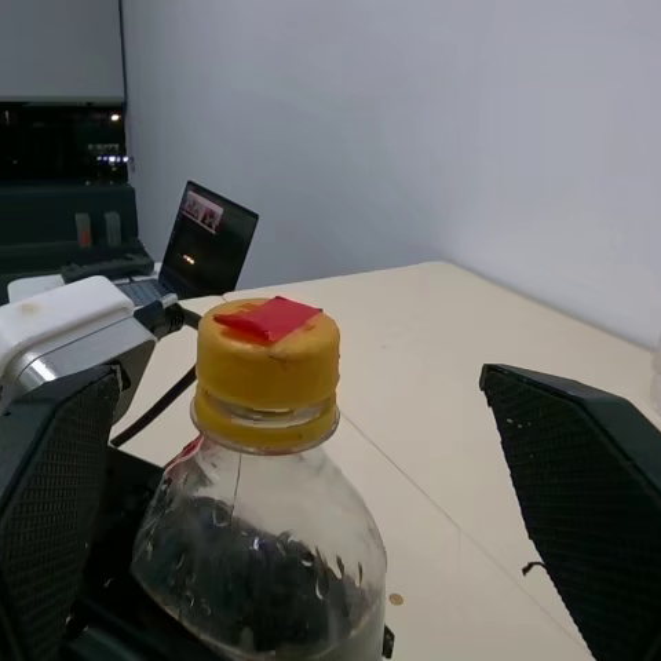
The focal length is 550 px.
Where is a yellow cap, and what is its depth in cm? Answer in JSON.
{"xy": [291, 372], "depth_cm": 9.4}
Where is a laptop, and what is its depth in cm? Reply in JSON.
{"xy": [212, 237], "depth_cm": 94.2}
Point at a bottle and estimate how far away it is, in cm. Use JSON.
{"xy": [260, 550], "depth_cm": 11.2}
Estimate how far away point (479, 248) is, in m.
0.803
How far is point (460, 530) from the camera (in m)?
0.365
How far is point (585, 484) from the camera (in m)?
0.073
